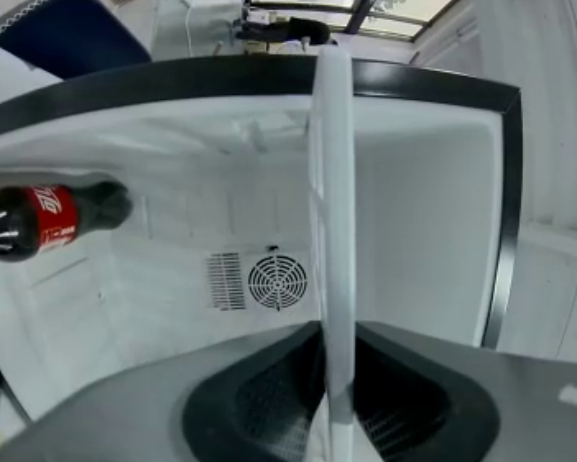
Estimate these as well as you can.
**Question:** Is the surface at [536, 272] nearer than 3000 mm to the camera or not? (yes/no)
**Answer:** yes

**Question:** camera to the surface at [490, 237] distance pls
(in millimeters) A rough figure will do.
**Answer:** 134

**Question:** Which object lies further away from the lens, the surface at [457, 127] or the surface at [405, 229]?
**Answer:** surface at [405, 229]

